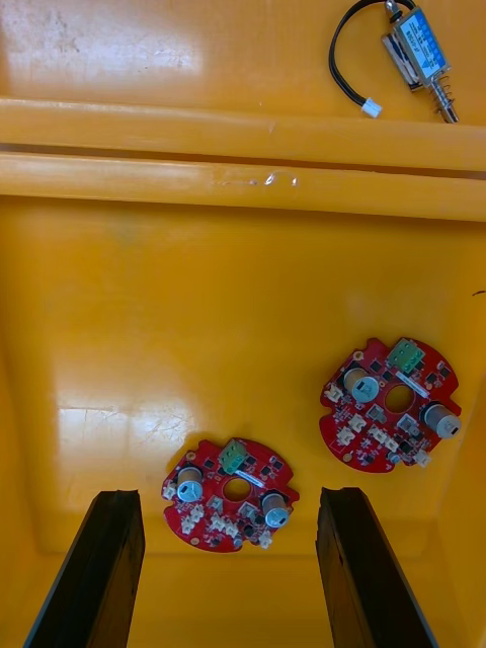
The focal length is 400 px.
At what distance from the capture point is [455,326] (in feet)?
0.78

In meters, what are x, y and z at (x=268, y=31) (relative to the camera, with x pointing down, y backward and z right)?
(-0.130, -0.181, 0.016)

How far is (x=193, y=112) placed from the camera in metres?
0.14

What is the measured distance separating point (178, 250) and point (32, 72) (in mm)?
107

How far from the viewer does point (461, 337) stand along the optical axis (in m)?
0.24

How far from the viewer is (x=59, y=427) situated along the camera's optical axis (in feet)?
0.85

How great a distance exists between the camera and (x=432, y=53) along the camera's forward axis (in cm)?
17.2

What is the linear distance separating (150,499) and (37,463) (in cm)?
8.2

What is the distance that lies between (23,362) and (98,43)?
17.9cm

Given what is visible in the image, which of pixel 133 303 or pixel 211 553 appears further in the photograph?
pixel 211 553

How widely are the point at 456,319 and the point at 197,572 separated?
0.26 meters

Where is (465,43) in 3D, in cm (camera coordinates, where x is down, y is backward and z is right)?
(-12.7, -18.4, 10.8)

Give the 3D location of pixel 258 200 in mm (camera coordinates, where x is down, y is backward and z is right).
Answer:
(-42, -147, 9)

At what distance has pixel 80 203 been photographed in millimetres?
208

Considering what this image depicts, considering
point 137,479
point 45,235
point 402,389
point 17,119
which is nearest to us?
point 17,119

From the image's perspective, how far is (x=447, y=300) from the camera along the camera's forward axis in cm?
23.2

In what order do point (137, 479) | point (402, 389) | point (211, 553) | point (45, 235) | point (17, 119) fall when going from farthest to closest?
1. point (211, 553)
2. point (137, 479)
3. point (402, 389)
4. point (45, 235)
5. point (17, 119)

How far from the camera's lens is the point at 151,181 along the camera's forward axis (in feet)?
0.47

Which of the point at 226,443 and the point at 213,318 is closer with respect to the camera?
the point at 213,318

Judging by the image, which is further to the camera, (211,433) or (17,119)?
(211,433)

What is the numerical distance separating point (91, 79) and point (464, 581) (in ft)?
1.26

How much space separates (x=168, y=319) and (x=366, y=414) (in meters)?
0.14

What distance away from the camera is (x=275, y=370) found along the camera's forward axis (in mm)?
246
